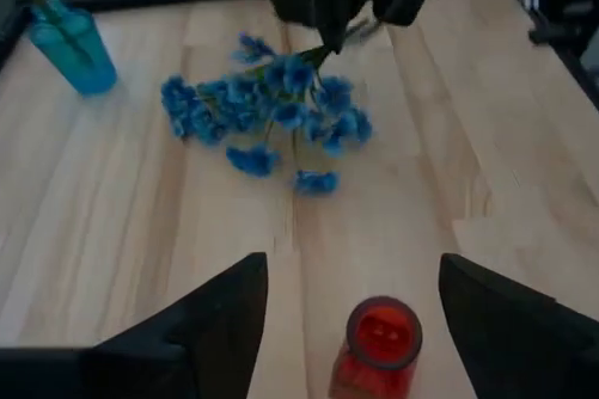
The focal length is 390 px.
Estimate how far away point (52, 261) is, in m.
0.352
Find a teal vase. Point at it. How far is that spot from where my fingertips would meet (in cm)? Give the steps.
Where the fingertips would meet: at (359, 273), depth ≈ 11.0 cm
Teal vase: at (75, 51), depth ≈ 44.4 cm
Ahead = object depth - fingertip depth = 44.4 - 11.0 = 33.4 cm
Right of the fingertips ≈ -29.8 cm
Down from the fingertips ≈ -19.8 cm
Straight-line distance = sqrt(ahead^2 + right^2 + down^2) = sqrt(33.4^2 + (-29.8)^2 + (-19.8)^2) = 48.9 cm
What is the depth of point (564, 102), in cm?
43.6
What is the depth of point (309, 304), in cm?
31.7
